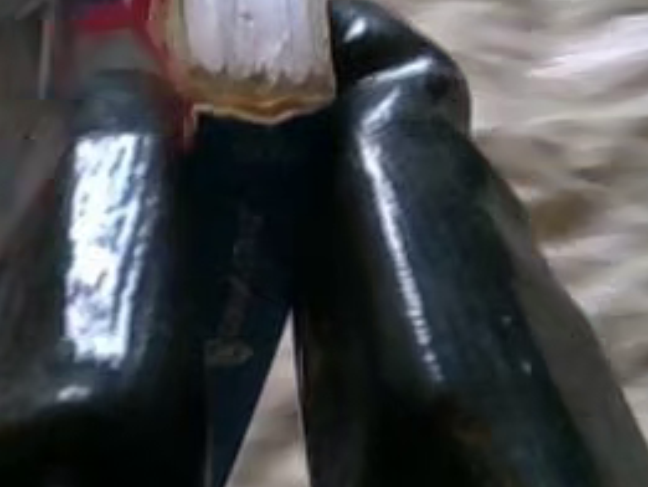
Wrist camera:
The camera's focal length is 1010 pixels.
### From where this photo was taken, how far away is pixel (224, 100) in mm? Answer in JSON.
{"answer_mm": 73}

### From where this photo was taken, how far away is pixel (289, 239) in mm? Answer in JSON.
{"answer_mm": 80}

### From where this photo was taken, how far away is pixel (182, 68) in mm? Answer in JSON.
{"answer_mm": 73}

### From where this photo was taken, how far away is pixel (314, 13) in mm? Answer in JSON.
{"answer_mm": 77}

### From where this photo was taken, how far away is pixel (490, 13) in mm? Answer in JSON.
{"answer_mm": 525}

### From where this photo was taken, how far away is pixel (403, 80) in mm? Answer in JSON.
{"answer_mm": 79}

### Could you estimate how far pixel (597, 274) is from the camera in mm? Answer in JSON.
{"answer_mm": 405}

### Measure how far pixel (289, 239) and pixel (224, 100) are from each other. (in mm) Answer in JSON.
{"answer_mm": 13}

